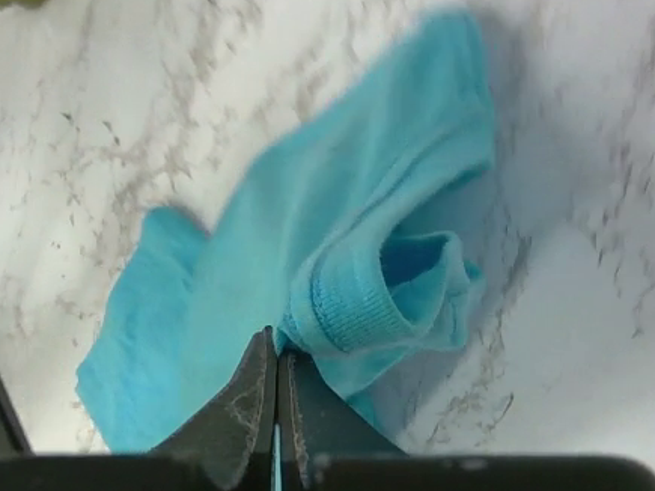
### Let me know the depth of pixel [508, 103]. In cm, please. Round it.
26 cm.

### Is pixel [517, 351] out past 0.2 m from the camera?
Yes.

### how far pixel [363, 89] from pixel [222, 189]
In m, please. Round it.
0.12 m.

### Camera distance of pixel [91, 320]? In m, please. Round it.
0.47 m.

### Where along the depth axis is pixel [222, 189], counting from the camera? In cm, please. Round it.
37 cm.

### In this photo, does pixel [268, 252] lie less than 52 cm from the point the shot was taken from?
Yes.

